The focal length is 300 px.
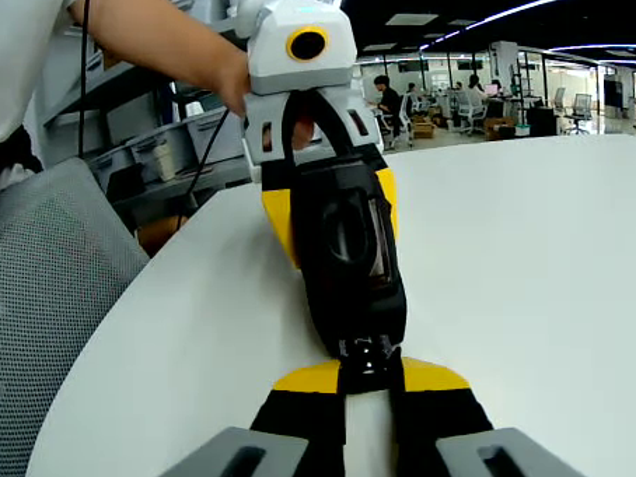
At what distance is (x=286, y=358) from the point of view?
146mm

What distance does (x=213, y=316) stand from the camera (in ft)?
0.630

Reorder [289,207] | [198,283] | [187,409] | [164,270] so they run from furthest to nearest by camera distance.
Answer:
[164,270] > [198,283] > [289,207] > [187,409]

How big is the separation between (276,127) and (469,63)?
6.364 meters

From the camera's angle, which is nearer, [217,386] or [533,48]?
[217,386]

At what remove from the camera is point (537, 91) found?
4066 mm

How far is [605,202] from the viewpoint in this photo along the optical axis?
0.198m

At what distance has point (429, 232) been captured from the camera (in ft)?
0.767

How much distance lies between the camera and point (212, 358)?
0.154m

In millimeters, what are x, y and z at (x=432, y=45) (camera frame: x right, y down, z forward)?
(2113, -3860, 4655)

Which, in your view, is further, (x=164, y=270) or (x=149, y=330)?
(x=164, y=270)

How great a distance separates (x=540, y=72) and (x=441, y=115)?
2.438 metres

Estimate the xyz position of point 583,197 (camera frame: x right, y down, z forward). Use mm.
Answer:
(278, -40, 219)

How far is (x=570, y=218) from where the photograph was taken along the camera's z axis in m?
0.191

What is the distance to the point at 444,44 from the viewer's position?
458.3 cm

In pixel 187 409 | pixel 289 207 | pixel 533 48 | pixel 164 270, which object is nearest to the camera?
pixel 187 409

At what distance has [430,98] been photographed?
15.822 ft

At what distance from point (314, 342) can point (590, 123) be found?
5899mm

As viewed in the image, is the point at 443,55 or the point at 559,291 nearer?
the point at 559,291

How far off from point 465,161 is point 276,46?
36.6 centimetres

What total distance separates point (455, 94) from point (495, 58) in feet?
4.559

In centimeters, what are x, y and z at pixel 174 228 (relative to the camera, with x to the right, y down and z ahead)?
(-40.6, -2.1, 76.5)

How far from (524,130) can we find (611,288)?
179.10 inches
